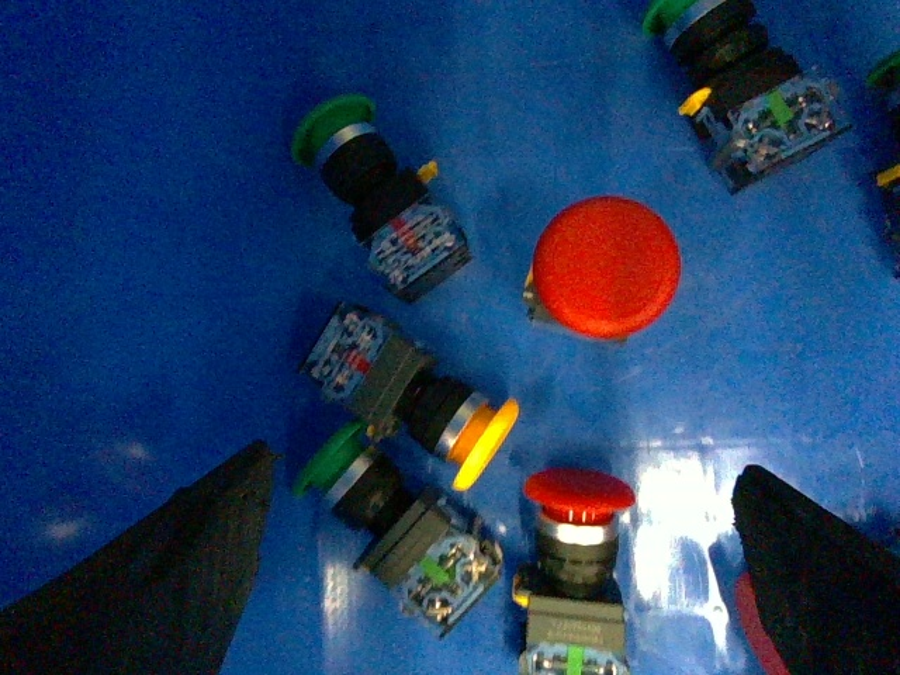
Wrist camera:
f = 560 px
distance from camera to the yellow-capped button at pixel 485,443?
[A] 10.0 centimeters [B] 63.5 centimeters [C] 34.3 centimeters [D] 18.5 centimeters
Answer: D
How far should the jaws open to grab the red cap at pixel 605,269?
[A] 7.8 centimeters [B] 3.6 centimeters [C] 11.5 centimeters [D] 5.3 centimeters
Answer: B
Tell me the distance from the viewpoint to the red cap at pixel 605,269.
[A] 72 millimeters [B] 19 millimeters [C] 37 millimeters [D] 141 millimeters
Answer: D
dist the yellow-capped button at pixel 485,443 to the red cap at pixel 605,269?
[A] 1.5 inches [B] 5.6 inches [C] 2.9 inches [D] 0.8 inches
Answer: C
